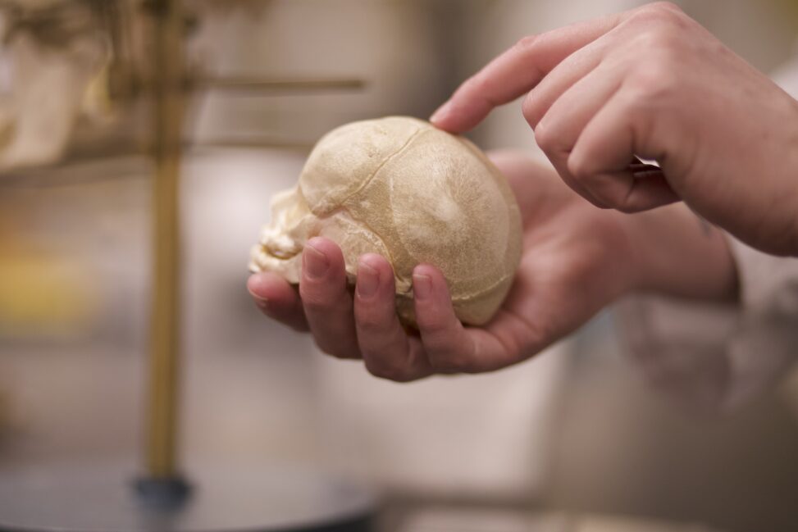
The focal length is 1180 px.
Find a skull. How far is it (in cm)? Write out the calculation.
Position in the image: (402, 212)
Opposite edges: (276, 195), (520, 237)
Apparent size = sqrt((520 - 276)^2 + (237 - 195)^2) = 248 px
Real size: about 9.8 cm
Depth = focal length * real size / apparent size = 1180 * 9.8 / 248 = 46.6 cm
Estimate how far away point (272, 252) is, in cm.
48.4
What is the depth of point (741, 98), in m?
0.40
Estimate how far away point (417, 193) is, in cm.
45.8
